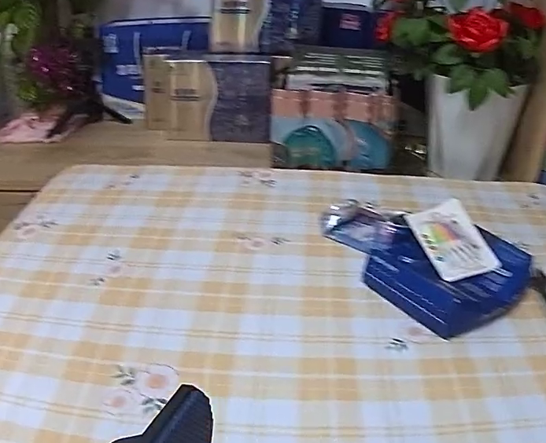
What is the range offset of the white printed card at (455, 243) behind the spot at (289, 358)?
A: 196 millimeters B: 97 millimeters
Answer: B
What is the range offset of the crumpled shiny wrapper at (352, 224) behind the checked tablecloth at (248, 321)?
A: 136 millimeters B: 552 millimeters C: 274 millimeters
Answer: A
What is the range offset of the spot at (414, 103) behind the spot at (340, 411)?
A: 587 millimeters B: 389 millimeters
Answer: A
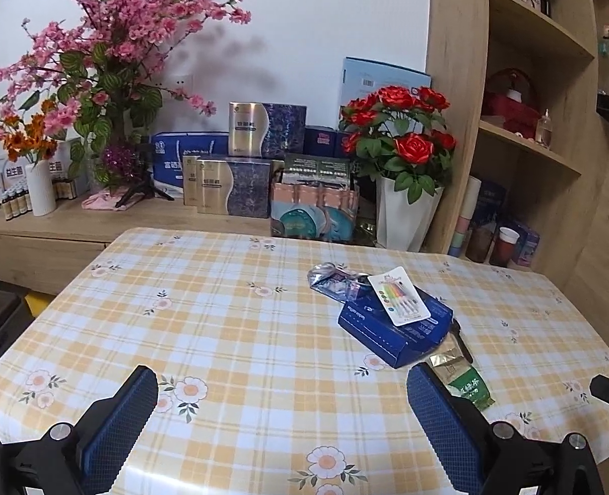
What is the range offset of the low wooden shelf at (71, 230) behind the spot at (402, 368)?
A: 642 millimeters B: 350 millimeters
Answer: B
What is the range offset of the spot at (516, 279) behind the spot at (109, 262)?
A: 333 millimeters B: 159 millimeters
Answer: B
What is the range offset of the carton at (394, 332) behind the spot at (324, 412)?
A: 75 millimeters B: 112 millimeters
Answer: A
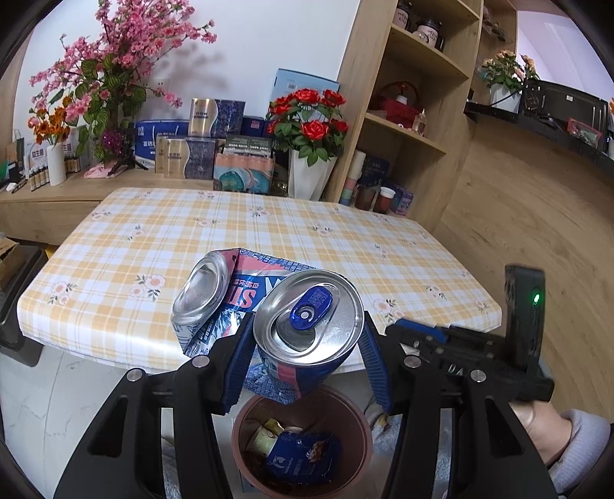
What is the range offset of the spot at (357, 338) behind the spot at (231, 373)?
A: 7 millimeters B: 53 millimeters C: 27 millimeters D: 14 millimeters
Answer: C
What is the range offset of the blue wrapper at (303, 457) behind the spot at (105, 305)?
A: 43 millimeters B: 71 millimeters C: 194 millimeters D: 117 millimeters
Answer: D
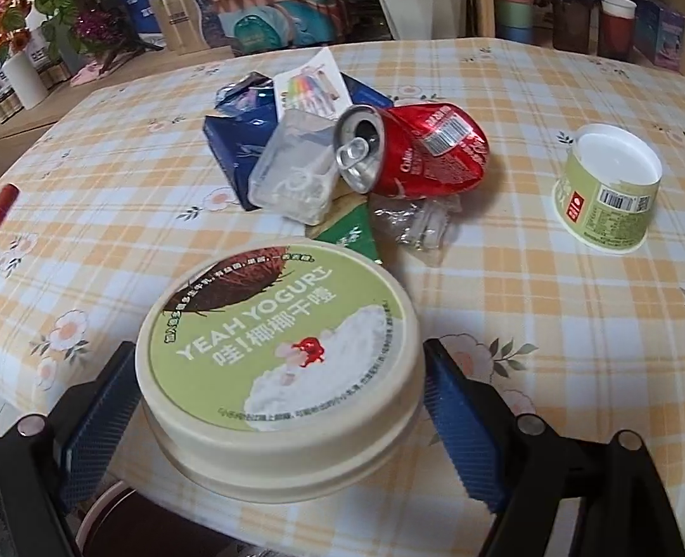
What is the range offset of the spot at (220, 224) behind the yogurt lid at (281, 370)?
A: 198 millimeters B: 337 millimeters C: 573 millimeters
Answer: A
